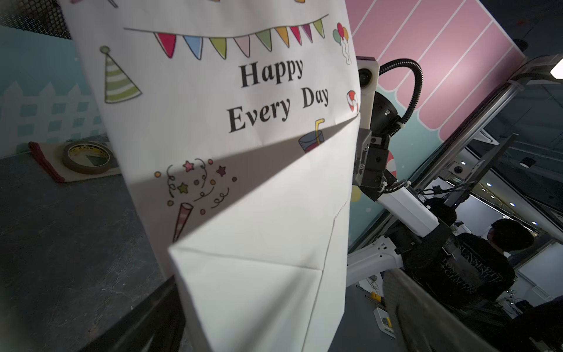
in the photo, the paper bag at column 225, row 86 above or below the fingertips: above
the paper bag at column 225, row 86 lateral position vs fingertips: left: 35 mm
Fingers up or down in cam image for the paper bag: up
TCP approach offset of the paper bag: 66 mm
